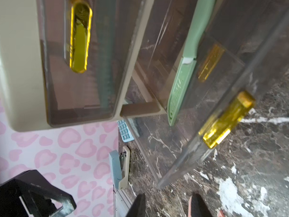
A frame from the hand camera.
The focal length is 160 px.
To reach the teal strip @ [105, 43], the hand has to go left.
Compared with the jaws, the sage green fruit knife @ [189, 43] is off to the right.
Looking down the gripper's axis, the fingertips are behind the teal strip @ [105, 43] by three inches.
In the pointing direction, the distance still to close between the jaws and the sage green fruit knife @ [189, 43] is five inches.
